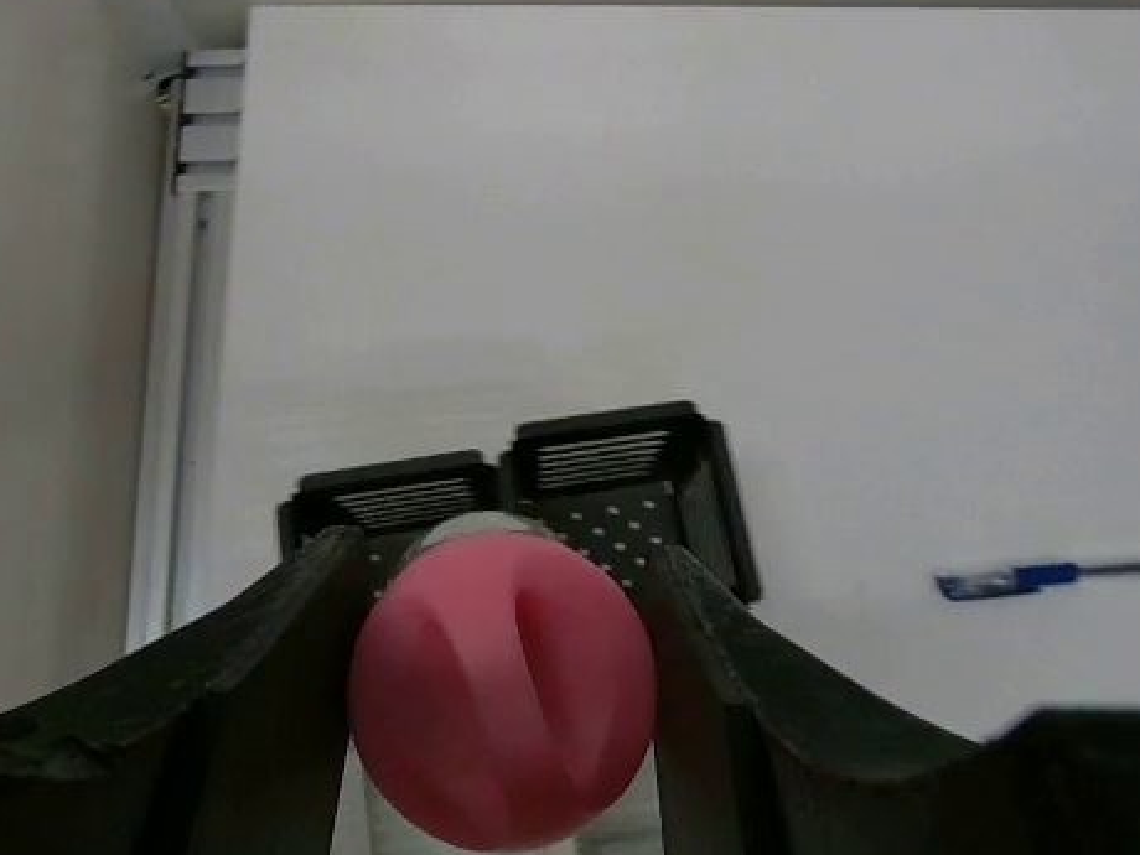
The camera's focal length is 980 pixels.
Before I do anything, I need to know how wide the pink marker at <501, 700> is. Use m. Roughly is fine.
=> 0.04 meters
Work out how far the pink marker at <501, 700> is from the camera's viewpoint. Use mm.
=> 117 millimeters
